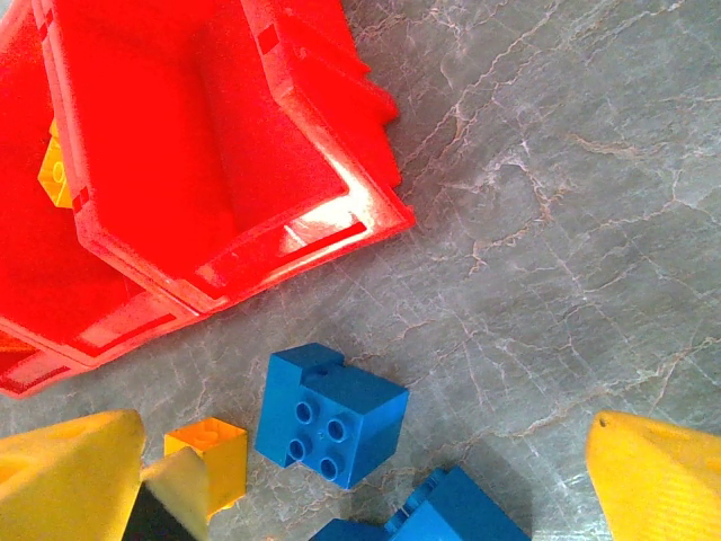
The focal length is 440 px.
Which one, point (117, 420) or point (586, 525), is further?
point (586, 525)

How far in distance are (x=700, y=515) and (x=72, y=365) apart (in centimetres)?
32.1

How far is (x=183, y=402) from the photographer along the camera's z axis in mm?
281

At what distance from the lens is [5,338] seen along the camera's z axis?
1.077 feet

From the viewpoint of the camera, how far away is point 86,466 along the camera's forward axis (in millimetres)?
75

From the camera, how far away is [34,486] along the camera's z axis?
0.064m

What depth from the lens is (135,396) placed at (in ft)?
1.014

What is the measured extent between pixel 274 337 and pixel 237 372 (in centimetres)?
3.7

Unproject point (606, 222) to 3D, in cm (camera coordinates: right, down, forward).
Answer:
(8.4, -1.5, 15.2)

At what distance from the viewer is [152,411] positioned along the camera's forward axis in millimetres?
298

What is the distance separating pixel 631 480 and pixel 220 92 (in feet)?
0.849

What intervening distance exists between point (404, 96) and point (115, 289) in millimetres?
240

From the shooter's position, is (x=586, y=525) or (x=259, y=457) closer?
(x=586, y=525)

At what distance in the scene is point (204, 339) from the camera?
26.8cm

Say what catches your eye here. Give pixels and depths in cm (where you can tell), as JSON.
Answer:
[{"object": "blue brick", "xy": [329, 415], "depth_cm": 17.0}, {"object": "small yellow-orange brick", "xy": [208, 457]}]

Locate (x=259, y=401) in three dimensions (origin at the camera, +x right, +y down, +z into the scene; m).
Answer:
(-0.059, 0.075, 0.244)

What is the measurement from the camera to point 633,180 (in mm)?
147

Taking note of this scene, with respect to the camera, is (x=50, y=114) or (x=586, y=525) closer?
(x=586, y=525)
